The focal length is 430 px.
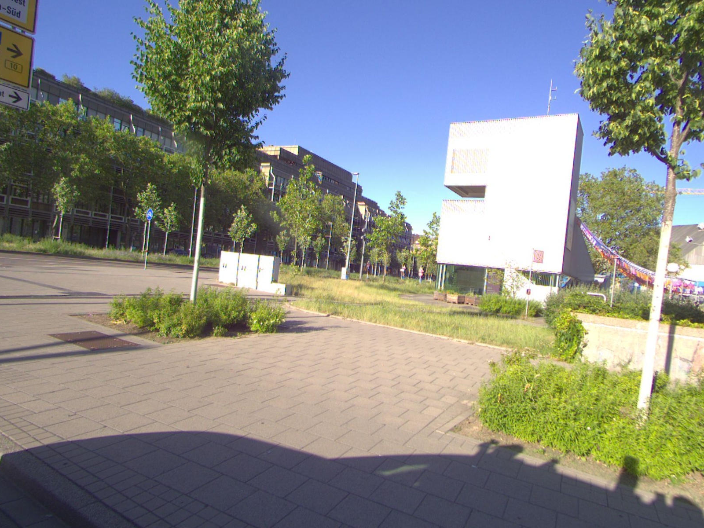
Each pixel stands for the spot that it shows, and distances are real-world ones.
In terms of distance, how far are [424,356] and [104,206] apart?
7188 centimetres

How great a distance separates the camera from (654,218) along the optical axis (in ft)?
206

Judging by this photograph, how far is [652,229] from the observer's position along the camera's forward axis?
64892 millimetres

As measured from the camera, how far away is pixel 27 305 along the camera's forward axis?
28.2ft

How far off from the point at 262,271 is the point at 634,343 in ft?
46.1

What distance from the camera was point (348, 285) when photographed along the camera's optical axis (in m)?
28.9

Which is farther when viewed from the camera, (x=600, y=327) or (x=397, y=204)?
(x=397, y=204)

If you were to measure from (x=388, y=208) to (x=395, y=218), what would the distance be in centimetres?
107

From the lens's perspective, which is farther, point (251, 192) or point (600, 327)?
point (251, 192)

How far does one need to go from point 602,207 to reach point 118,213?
245 feet

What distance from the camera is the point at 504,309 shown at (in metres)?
22.2

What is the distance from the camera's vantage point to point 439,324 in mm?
10684

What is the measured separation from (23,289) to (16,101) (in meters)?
4.48

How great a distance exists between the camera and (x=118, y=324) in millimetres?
7572

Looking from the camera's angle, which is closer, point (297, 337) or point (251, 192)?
point (297, 337)

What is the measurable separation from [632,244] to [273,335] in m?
72.5

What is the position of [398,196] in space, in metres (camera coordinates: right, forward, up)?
(4.03, 37.24, 5.58)

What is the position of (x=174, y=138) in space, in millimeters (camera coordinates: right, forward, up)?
(-3154, 8046, 2155)

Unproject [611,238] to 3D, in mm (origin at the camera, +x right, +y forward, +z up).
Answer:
(38835, 62808, 3710)

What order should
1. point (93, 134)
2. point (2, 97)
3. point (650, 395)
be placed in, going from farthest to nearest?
point (93, 134), point (2, 97), point (650, 395)

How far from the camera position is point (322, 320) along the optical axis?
33.4ft

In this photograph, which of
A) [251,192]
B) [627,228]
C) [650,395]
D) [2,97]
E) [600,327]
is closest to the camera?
[650,395]

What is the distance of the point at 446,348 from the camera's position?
26.7 feet
